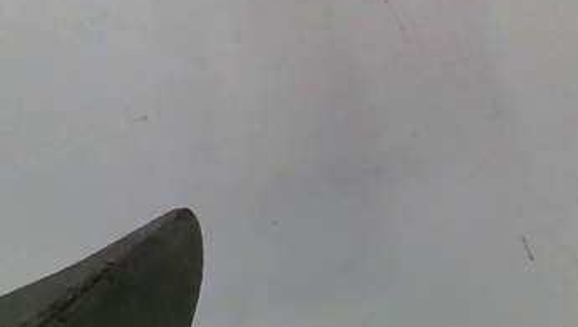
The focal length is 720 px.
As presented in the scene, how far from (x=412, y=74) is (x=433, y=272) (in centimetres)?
9.0

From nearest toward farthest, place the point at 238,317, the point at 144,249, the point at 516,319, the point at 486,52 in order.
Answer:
1. the point at 144,249
2. the point at 516,319
3. the point at 238,317
4. the point at 486,52

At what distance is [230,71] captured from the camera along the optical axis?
334 mm

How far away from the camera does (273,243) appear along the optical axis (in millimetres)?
294

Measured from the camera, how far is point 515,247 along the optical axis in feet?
0.892

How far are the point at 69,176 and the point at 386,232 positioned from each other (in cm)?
13.8

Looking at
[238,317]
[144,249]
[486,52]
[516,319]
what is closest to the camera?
[144,249]

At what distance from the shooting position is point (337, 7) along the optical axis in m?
0.337

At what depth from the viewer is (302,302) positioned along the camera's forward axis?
11.09 inches

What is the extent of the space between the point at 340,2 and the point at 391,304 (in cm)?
14.5

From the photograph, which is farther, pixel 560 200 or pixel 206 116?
pixel 206 116

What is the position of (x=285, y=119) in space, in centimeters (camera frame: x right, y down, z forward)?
(0.0, -1.9, 31.7)

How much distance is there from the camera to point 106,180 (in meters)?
0.323

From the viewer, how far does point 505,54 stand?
12.14 inches

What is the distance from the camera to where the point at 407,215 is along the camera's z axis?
0.287 m

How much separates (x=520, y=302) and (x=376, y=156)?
84 millimetres

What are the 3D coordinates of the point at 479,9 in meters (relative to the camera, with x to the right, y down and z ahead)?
(0.088, -0.071, 0.321)

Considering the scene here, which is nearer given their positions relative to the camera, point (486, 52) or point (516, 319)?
point (516, 319)

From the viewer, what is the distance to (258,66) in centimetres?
33.2

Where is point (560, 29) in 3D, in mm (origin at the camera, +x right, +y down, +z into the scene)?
(122, -60, 308)

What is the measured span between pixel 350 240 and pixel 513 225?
0.212 ft

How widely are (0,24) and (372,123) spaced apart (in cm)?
19.1
